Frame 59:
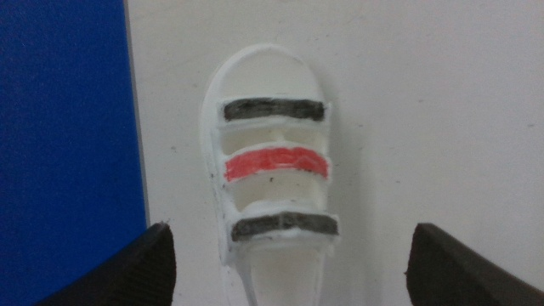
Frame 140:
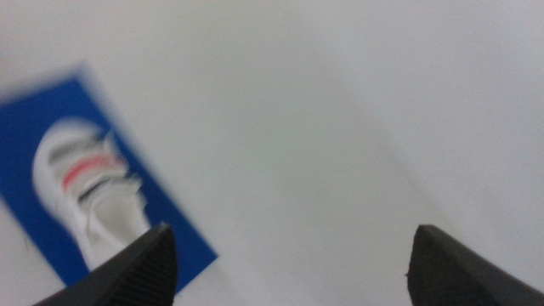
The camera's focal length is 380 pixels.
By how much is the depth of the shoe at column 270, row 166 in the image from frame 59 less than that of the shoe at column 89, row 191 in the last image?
5.8 in.
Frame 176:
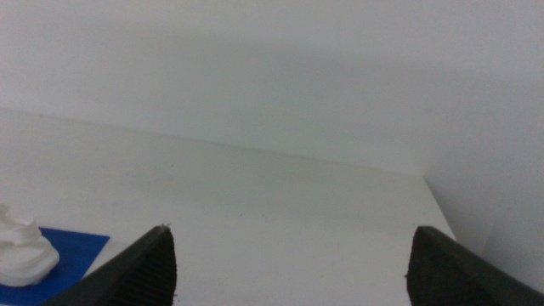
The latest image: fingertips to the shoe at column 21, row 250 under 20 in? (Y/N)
Y.
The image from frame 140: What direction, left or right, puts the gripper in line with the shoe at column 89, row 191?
Left.
